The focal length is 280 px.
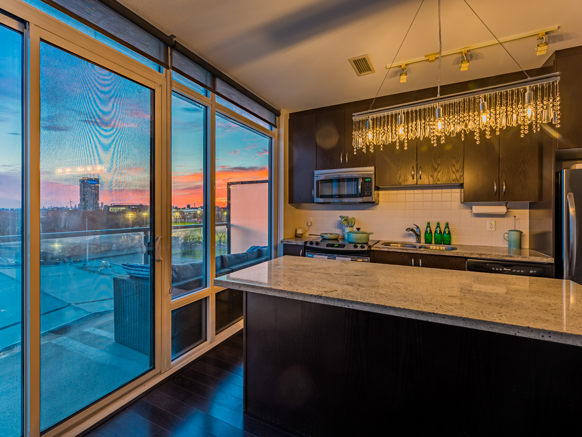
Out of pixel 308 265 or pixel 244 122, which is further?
pixel 244 122

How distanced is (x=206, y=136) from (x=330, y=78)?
1413mm

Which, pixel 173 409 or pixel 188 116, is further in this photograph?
pixel 188 116

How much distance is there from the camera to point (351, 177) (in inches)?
136

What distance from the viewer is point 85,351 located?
5.69 feet

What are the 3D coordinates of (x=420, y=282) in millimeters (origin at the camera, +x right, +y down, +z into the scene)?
(690, 338, 1474)

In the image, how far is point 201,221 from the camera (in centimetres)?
265

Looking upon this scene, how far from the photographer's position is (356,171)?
3.47 meters

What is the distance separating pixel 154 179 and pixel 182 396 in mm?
1568

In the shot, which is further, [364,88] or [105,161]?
[364,88]

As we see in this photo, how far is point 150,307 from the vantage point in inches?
83.1

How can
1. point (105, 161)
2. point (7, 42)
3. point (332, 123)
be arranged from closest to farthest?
point (7, 42)
point (105, 161)
point (332, 123)

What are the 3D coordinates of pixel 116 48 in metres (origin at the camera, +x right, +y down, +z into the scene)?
(-1.18, -1.15, 1.90)

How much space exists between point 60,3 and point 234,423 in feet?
8.65

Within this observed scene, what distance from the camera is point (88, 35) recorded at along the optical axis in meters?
1.72

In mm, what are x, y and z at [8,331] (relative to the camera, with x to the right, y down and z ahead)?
(-1404, 562, 1411)

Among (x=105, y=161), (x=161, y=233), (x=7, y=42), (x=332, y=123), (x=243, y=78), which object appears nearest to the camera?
(x=7, y=42)

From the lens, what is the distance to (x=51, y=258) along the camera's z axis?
1.57 metres

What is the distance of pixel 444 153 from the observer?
3058 mm

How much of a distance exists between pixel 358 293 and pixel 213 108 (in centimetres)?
226

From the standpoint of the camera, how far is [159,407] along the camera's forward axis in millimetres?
1847

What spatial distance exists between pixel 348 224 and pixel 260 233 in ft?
3.83

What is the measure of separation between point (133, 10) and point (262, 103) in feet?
5.61
